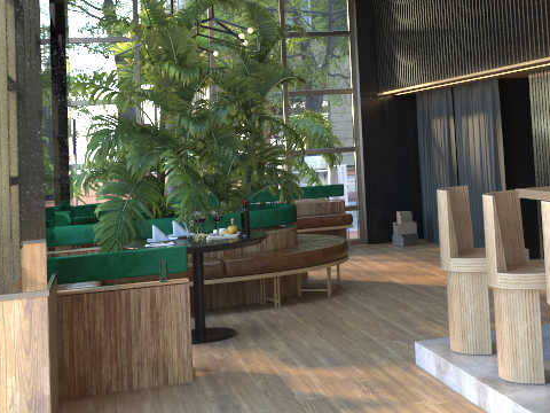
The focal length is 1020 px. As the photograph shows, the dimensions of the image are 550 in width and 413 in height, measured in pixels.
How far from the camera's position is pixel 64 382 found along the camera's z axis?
6.70 metres

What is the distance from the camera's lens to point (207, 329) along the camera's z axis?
8.50 meters

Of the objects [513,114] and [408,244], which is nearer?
[513,114]

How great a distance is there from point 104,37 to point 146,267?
24.6 feet

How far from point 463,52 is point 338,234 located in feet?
13.9

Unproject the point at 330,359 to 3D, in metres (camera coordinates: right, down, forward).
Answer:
(0.39, 1.01, 7.08)

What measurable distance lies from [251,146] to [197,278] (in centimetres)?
256

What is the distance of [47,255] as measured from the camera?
18.9 ft

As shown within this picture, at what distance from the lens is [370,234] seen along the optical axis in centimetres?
1418

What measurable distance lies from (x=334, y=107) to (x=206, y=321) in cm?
585

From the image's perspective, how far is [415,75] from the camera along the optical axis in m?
12.4

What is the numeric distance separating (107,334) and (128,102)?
430 cm

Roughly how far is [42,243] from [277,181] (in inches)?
191

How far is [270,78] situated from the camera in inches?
404

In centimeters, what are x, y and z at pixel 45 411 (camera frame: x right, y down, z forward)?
(-114, 102, 569)

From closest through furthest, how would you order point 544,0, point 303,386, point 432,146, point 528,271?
point 528,271 < point 303,386 < point 544,0 < point 432,146

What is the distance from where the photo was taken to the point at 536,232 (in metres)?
11.3

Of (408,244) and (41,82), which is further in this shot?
(408,244)

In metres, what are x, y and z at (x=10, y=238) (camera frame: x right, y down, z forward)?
(-1.33, 0.14, 5.62)

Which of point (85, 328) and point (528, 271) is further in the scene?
point (85, 328)

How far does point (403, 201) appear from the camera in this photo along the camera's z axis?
560 inches

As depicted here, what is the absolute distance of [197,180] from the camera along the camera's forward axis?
985 cm

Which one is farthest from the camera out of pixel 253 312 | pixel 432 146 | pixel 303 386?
pixel 432 146
